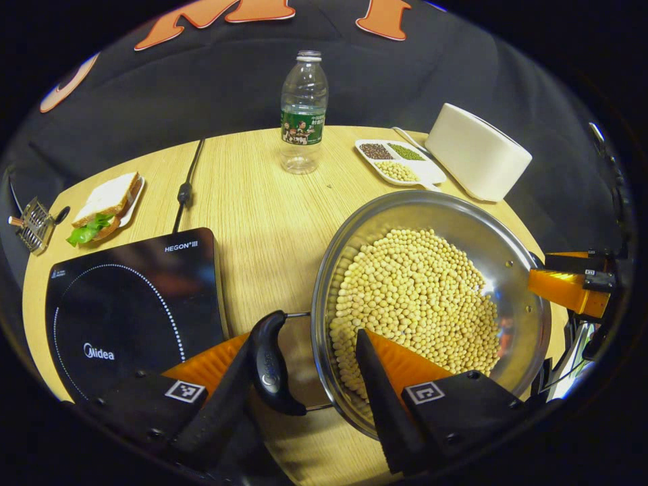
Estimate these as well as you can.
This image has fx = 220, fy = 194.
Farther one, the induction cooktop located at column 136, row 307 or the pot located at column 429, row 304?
the pot
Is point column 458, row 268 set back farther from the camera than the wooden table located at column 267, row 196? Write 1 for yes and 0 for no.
0
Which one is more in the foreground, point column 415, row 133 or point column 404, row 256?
point column 404, row 256
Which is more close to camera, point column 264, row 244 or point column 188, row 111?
point column 264, row 244
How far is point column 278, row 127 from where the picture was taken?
around 17.3 in
